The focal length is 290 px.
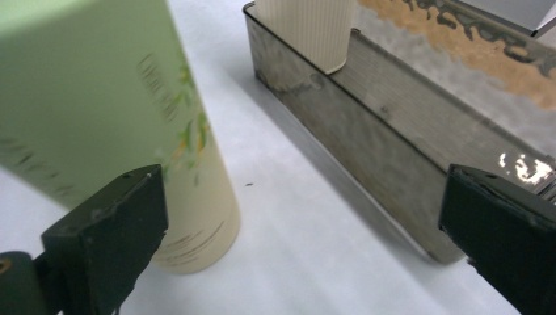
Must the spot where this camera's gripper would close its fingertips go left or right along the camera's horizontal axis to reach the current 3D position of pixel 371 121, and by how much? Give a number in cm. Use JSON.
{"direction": "right", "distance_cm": 5.0}

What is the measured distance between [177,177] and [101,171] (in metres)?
0.034

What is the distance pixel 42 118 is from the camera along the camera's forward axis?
7.4 centimetres

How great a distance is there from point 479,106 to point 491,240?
25.2 cm

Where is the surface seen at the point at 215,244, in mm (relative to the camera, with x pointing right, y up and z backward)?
(-41, -58, -187)

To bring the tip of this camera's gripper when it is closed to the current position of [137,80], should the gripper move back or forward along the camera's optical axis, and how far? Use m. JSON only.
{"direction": "back", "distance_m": 0.025}

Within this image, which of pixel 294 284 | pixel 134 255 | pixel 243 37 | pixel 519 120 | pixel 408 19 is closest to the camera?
pixel 134 255

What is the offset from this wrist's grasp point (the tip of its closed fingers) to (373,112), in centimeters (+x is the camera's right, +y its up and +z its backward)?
(5.0, 3.4, -6.3)

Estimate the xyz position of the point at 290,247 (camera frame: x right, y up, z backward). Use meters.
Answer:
(0.009, -0.066, -0.208)

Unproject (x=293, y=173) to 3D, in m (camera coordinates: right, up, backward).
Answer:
(0.013, -0.014, -0.244)

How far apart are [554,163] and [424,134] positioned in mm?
101

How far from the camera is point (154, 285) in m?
0.198

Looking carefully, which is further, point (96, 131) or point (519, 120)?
point (519, 120)

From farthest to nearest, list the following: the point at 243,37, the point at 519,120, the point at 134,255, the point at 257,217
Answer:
the point at 243,37 > the point at 519,120 > the point at 257,217 > the point at 134,255

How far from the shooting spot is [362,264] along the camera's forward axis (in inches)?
7.82

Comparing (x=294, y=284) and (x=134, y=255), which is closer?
(x=134, y=255)

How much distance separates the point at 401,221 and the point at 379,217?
18mm

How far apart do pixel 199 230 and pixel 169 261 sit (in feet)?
0.110

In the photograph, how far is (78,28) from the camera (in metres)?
0.067

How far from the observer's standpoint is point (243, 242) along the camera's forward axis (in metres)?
0.213

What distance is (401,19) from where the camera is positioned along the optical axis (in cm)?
29.7

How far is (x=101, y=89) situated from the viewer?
80mm

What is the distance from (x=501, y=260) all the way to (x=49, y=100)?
0.389 ft

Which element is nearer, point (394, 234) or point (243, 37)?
point (394, 234)

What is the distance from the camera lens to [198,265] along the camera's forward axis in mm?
191

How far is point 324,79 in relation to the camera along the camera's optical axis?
0.654 ft

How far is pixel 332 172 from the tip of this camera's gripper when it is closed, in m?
0.136
